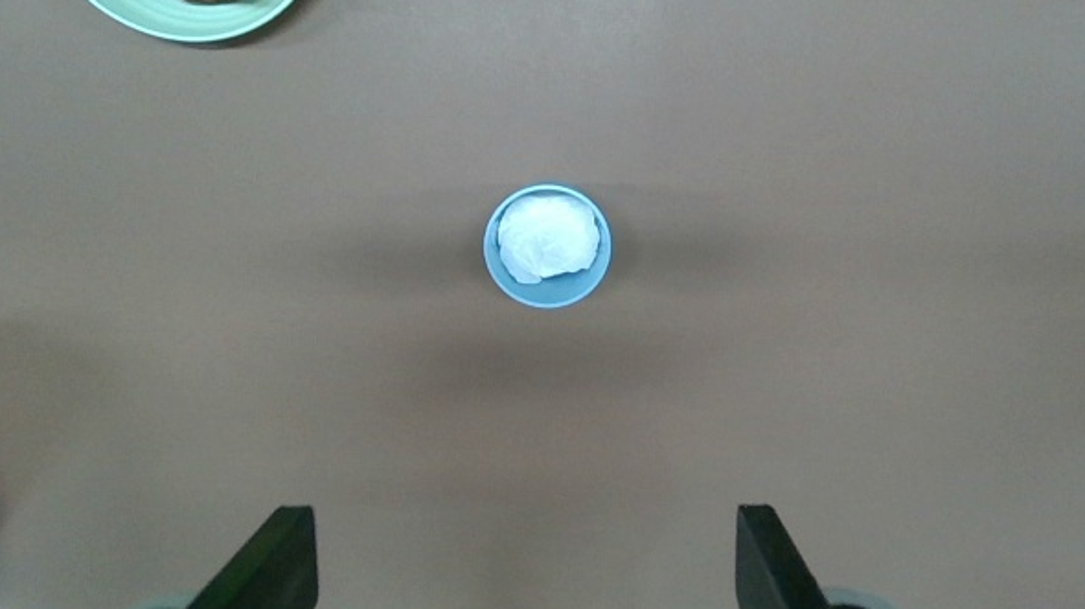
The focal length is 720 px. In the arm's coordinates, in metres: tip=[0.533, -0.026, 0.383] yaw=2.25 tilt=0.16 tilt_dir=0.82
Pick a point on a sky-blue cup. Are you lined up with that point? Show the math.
Sky-blue cup: at (561, 289)
Where the gripper would land: (547, 218)
Gap right in the picture ~ 0.009 m
Gap up in the picture ~ -0.050 m
Picture right, in the arm's axes = (cos(yaw), sin(yaw)) = (cos(2.25), sin(2.25)) = (-0.628, 0.778)
Picture up, in the arm's axes = (-sin(yaw), cos(yaw)) = (-0.778, -0.628)
Move = gap right * picture right + gap up * picture up = 0.009 * (-0.628, 0.778) + (-0.050) * (-0.778, -0.628) = (0.033, 0.038) m
Target = tip + move = (0.533, -0.026) + (0.033, 0.038) = (0.566, 0.012) m
Length of the move = sqrt(0.033**2 + 0.038**2) = 0.050 m
Lined up (within 0.02 m)? 0.050 >= 0.02, so no
